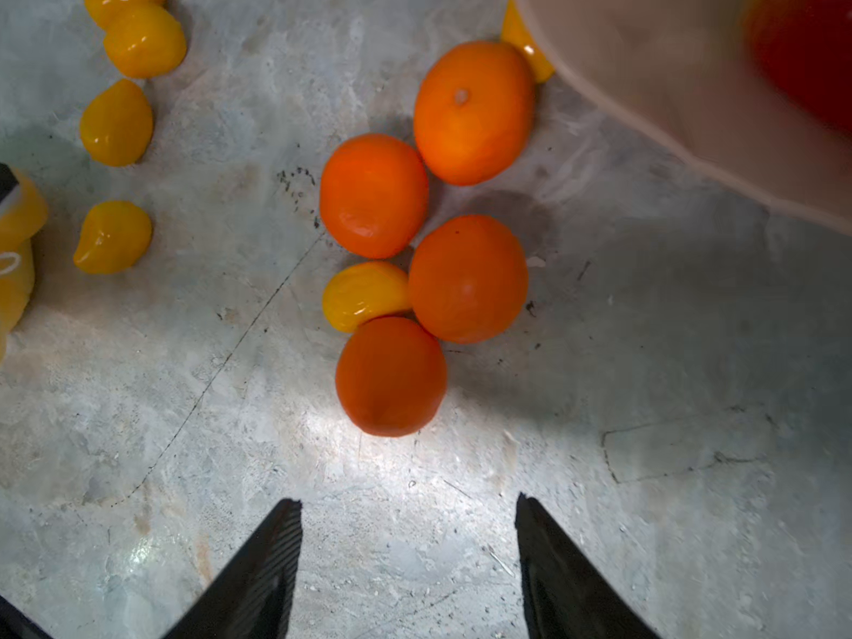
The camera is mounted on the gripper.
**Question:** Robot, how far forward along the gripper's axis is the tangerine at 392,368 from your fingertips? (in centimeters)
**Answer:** Around 4.3 cm forward.

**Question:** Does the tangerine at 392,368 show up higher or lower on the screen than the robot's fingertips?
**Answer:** In the picture, the tangerine at 392,368 appears higher than the robot's fingertips.

